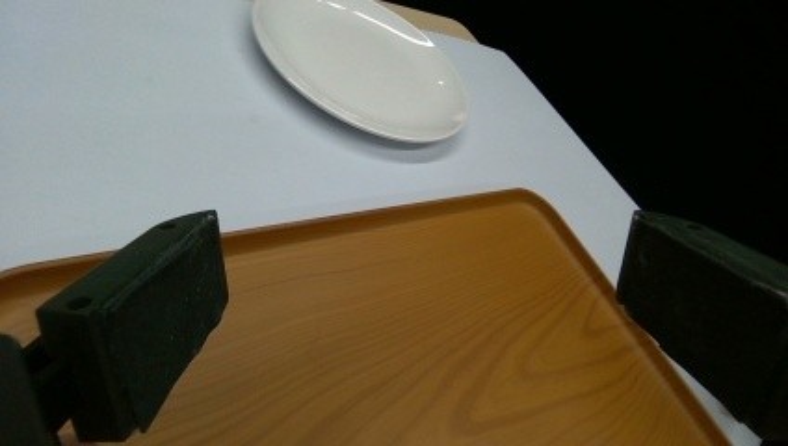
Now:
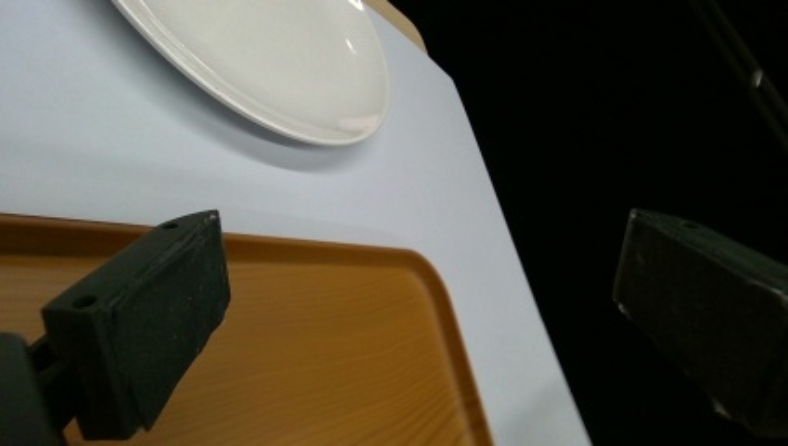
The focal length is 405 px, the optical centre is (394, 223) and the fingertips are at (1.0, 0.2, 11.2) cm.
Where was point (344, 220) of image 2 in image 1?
[465, 183]
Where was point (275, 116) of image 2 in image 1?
[395, 131]
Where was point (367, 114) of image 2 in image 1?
[455, 113]
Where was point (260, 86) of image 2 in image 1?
[384, 119]
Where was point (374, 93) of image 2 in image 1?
[456, 100]
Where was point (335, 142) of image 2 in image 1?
[440, 137]
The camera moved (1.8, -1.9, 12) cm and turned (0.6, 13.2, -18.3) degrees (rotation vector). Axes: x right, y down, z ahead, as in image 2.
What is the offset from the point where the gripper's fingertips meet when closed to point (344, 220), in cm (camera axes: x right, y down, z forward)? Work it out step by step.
Same point in image 1: (465, 183)
Lens distortion: small
With the camera's turn undone = (465, 183) rotated by (-0.6, -13.2, 18.3) degrees = (381, 197)
Parallax in x = 381 - 344 = 37 px
Pixels from centre = 381 - 394 = -13 px
Depth = (focal length * move right - pixels from centre * move ahead) / parallax = (405 * 1.8 - (-13) * 12) / 37 = (729 - (-156)) / 37 = 885 / 37 = 23.9 cm
Right of the camera = (x - centre x) * depth / focal length = (344 - 394) * 23.9 / 405 = -3.0 cm
Down from the camera = (y - centre y) * depth / focal length = (220 - 223) * 23.9 / 405 = -0.2 cm
From the fingertips = (right, down, depth) - fingertips = (-3.0, -0.2, 23.9) - (1.0, 0.2, 11.2) = (-4.0, -0.4, 12.7) cm
Between the fingers? no
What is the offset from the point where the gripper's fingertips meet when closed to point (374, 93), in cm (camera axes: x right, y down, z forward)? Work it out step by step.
Same point in image 1: (456, 100)
Lens distortion: small
With the camera's turn undone = (456, 100) rotated by (-0.6, -13.2, 18.3) degrees = (398, 117)
Parallax in x = 398 - 374 = 24 px
Pixels from centre = 398 - 394 = 4 px
Depth = (focal length * move right - pixels from centre * move ahead) / parallax = (405 * 1.8 - 4 * 12) / 24 = (729 - 48) / 24 = 681 / 24 = 28.4 cm
Right of the camera = (x - centre x) * depth / focal length = (374 - 394) * 28.4 / 405 = -1.4 cm
Down from the camera = (y - centre y) * depth / focal length = (93 - 223) * 28.4 / 405 = -9.1 cm
From the fingertips = (right, down, depth) - fingertips = (-1.4, -9.1, 28.4) - (1.0, 0.2, 11.2) = (-2.4, -9.3, 17.2) cm
Between the fingers? no
